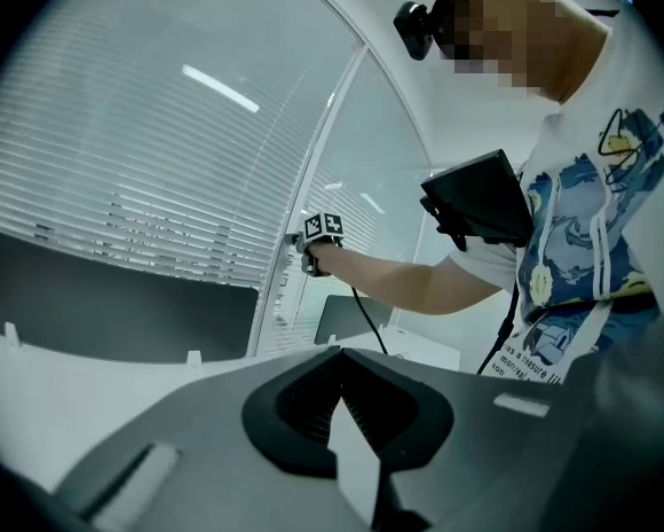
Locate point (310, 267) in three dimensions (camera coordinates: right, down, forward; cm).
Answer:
(-5.8, 0.5, 46.7)

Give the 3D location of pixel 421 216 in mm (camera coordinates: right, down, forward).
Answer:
(804, -448, 1407)

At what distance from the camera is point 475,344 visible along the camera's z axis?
1.013m

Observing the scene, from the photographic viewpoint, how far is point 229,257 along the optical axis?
453 mm

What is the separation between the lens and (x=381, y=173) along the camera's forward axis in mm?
878

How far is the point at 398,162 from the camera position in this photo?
3.247ft

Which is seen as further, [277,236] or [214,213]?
[277,236]

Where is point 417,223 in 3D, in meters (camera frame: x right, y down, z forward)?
(0.730, -0.369, 1.363)

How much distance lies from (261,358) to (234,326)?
6.63 inches

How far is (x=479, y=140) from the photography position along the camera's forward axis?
1110 mm

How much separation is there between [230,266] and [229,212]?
5.95 inches

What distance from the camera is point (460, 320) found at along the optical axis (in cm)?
112.1

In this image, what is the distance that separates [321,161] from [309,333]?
69.5 cm

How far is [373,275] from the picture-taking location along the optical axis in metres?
0.352

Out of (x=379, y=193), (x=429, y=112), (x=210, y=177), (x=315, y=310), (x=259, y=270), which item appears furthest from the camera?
(x=429, y=112)

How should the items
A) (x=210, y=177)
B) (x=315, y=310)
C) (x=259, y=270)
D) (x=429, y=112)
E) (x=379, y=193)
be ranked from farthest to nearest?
(x=429, y=112)
(x=379, y=193)
(x=315, y=310)
(x=259, y=270)
(x=210, y=177)

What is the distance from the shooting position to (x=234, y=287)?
442 millimetres

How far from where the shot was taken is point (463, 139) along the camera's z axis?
47.37 inches

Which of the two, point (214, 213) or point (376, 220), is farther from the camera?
point (376, 220)

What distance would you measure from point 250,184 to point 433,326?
4.989ft

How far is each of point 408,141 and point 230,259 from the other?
1359 millimetres

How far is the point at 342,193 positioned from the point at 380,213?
1.066 feet

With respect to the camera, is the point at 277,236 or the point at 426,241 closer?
the point at 277,236
